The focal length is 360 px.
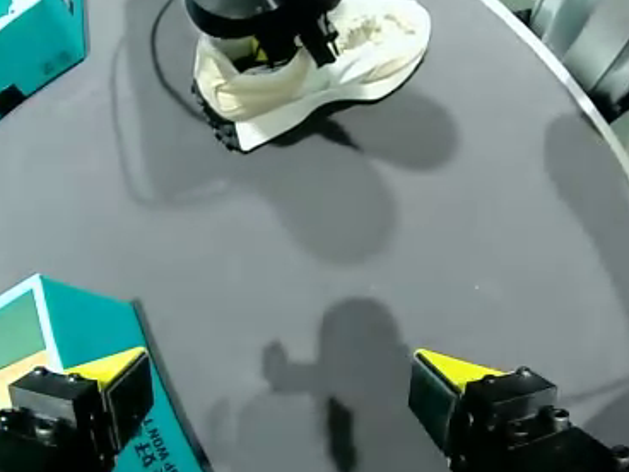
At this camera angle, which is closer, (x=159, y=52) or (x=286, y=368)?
(x=286, y=368)

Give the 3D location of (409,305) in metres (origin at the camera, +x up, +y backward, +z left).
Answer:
(-0.064, -0.320, -0.087)

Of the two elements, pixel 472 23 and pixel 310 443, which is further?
pixel 472 23

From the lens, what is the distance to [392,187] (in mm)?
354

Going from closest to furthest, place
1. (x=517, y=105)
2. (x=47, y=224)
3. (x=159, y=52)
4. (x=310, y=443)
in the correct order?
1. (x=310, y=443)
2. (x=47, y=224)
3. (x=517, y=105)
4. (x=159, y=52)

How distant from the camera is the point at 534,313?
312 mm

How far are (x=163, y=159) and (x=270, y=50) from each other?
171mm

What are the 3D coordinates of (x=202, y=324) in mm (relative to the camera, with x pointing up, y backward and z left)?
(-83, -319, 103)

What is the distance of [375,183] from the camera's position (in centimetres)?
35.5

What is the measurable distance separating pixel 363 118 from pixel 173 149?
0.698 ft

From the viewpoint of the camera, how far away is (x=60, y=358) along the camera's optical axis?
17.5 cm

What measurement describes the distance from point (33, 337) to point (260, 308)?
8.89 inches

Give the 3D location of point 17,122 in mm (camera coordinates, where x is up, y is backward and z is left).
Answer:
(176, -405, 463)

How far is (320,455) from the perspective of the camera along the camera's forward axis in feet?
0.924

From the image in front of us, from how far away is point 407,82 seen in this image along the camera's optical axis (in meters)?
0.393

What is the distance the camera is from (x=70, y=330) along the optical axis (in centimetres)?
20.2

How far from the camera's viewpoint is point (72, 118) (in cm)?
39.7

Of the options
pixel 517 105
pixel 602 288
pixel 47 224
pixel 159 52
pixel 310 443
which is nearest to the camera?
pixel 310 443

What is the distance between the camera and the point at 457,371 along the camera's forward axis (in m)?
0.096

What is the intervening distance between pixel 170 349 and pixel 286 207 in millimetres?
178

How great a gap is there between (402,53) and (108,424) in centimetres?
40.2

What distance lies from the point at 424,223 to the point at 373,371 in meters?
0.149

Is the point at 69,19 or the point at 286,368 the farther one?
the point at 69,19
